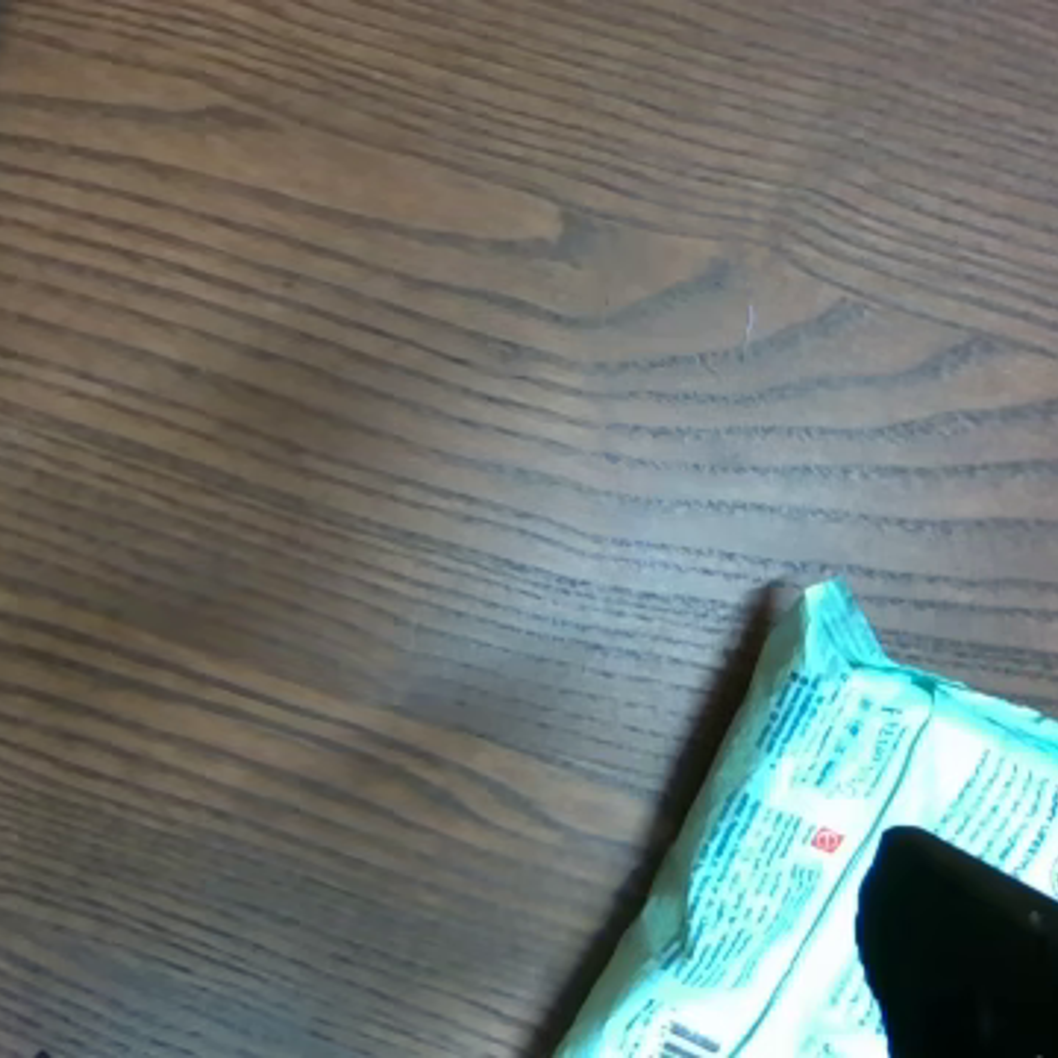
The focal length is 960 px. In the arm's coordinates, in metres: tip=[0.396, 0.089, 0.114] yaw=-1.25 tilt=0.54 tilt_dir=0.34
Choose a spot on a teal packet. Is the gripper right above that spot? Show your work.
Teal packet: at (868, 747)
Where the gripper would land: (399, 726)
Gap right in the image ≈ 0.091 m
Gap up in the image ≈ 0.000 m
Image right, in the arm's axes = (cos(yaw), sin(yaw)) = (cos(-1.25), sin(-1.25)) = (0.315, -0.949)
Image up, in the arm's axes = (-sin(yaw), cos(yaw)) = (0.949, 0.315)
Move = gap right * image right + gap up * image up = 0.091 * (0.315, -0.949) + 0.000 * (0.949, 0.315) = (0.029, -0.086) m
New position = tip + move = (0.396, 0.089) + (0.029, -0.086) = (0.425, 0.003) m
Distance to move = sqrt(0.029^2 + (-0.086)^2) = 0.091 m
Lined up (within 0.02 m)? 0.091 >= 0.02, so no
